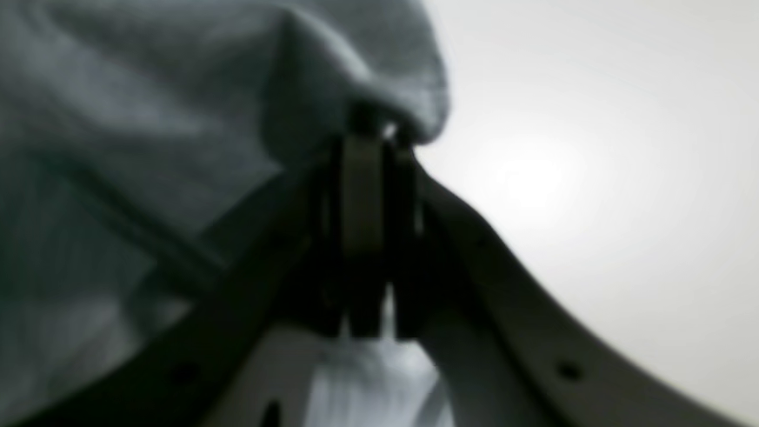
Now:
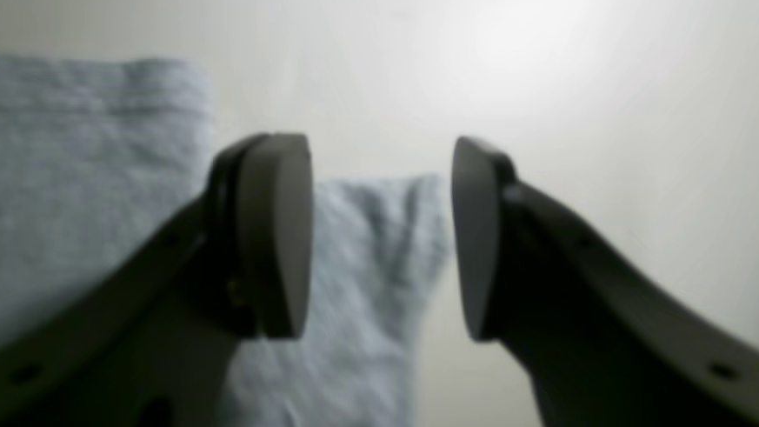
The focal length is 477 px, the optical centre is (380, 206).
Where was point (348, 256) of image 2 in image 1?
out of view
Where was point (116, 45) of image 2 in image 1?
hidden
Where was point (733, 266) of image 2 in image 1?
out of view
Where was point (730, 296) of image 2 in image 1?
out of view
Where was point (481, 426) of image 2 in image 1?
out of view
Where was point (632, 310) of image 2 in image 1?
on the gripper
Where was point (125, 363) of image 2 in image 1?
on the gripper
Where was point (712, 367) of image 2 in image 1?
on the gripper
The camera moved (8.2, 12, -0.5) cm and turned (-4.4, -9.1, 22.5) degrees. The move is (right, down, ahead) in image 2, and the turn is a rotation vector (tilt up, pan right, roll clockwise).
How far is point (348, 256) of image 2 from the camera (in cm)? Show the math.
In image 1: out of view, so can't triangulate
Depth by eye: about 20.6 cm
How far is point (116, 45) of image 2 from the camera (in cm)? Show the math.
In image 1: hidden, so can't triangulate
Depth by eye: about 18.0 cm
